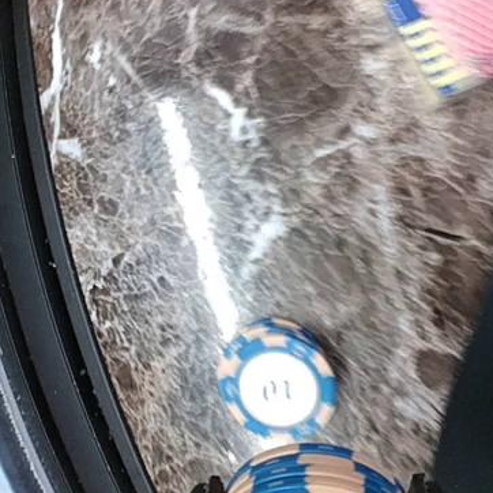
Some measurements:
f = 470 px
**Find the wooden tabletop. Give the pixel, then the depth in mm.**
I can't tell, because I don't see any wooden tabletop.

